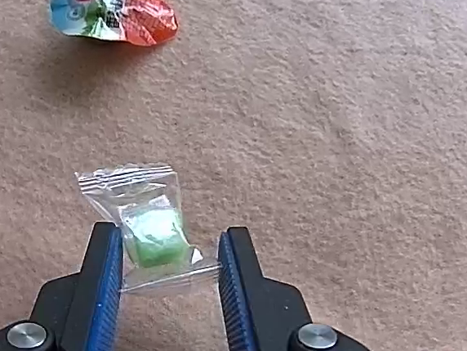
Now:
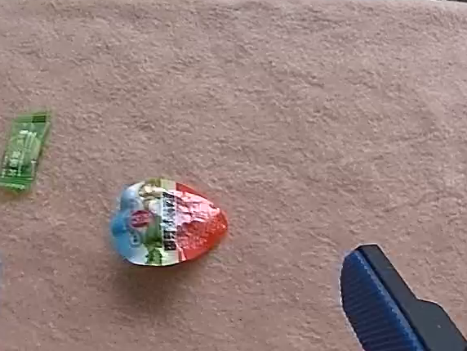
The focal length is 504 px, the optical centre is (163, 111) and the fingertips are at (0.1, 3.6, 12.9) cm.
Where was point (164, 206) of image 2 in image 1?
out of view
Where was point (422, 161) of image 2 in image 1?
[391, 18]
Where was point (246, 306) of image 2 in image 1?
[185, 111]
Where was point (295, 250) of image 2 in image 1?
[247, 65]
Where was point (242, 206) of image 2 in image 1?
[196, 16]
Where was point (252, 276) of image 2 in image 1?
[196, 82]
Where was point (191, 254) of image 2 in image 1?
[133, 39]
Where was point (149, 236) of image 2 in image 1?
[92, 11]
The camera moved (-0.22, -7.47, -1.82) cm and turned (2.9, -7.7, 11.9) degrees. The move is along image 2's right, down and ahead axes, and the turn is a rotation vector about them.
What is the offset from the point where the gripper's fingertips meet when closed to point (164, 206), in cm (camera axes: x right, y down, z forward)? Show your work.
Same point in image 1: out of view, so can't triangulate
Depth ≈ 21.0 cm
Right of the camera = (x - centre x) × depth / focal length = (164 - 163) × 21.0 / 504 = 0.0 cm
Down from the camera = (y - centre y) × depth / focal length = (206 - 111) × 21.0 / 504 = 4.0 cm
From the fingertips = (right, down, depth) - fingertips = (0.0, 4.0, 21.0) - (0.1, 3.6, 12.9) = (-0.1, 0.4, 8.1) cm
Is that point where the fingertips would close? no
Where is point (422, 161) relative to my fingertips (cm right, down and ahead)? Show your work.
Same point in image 1: (391, 18)
Lens distortion: too large to triangulate
Depth ≈ 20.4 cm
Right of the camera ≈ 11.6 cm
Down from the camera ≈ 2.3 cm
From the fingertips = (right, down, depth) - fingertips = (11.6, 2.3, 20.4) - (0.1, 3.6, 12.9) = (11.5, -1.3, 7.5) cm
Is that point where the fingertips would close? no
